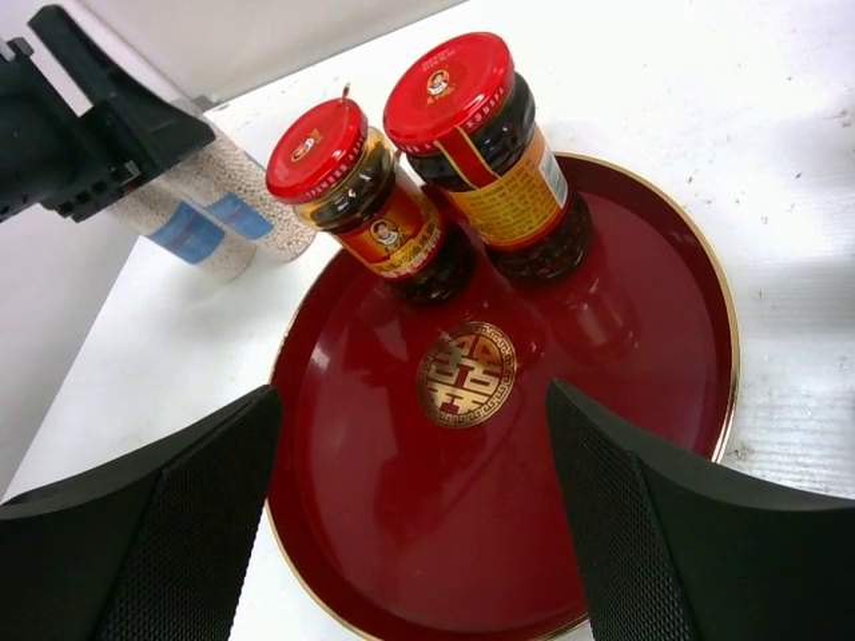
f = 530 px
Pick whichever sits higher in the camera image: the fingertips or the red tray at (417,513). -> The fingertips.
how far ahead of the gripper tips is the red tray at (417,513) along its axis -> Roughly 1.2 in.
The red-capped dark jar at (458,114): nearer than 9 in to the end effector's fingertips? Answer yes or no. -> Yes.
